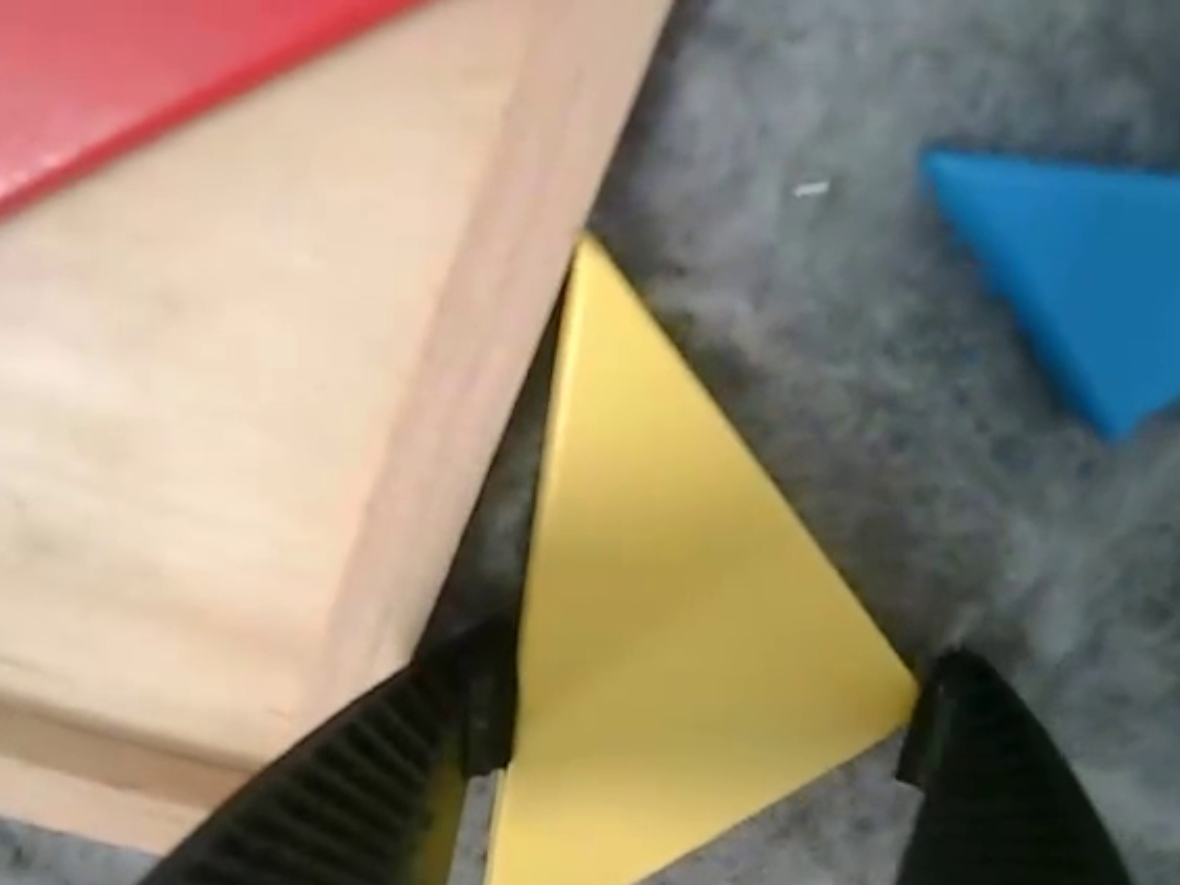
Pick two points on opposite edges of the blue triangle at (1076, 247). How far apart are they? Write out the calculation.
True span ~ 2.3 cm
Edges: (1064, 394), (1083, 167)
Span in the image = sqrt((1083 - 1064)**2 + (394 - 167)**2) = 228 px
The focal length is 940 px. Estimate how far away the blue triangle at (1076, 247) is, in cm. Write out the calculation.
Distance = focal length * true span / span in the image = 940 * 2.3 / 228 = 9.5 cm
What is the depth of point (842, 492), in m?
0.107
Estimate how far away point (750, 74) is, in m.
0.088
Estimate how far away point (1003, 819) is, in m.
0.090
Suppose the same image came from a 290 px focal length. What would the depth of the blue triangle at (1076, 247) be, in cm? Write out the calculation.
Distance = focal length * true span / span in the image = 290 * 2.3 / 228 = 2.9 cm
